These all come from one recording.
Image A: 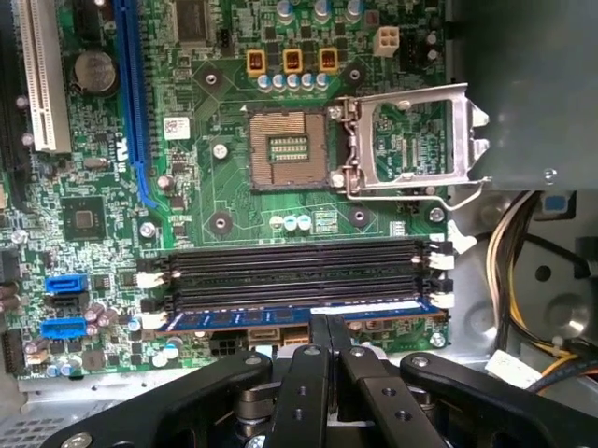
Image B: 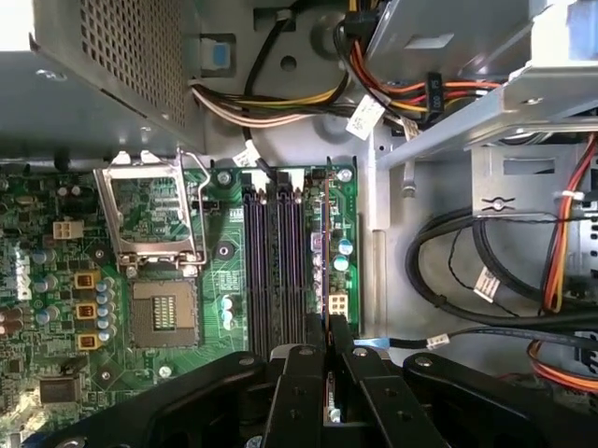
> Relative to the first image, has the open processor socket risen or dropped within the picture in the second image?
Dropped.
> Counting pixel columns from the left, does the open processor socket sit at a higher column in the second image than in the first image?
No.
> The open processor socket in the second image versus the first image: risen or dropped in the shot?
Dropped.
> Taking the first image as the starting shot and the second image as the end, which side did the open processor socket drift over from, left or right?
Right.
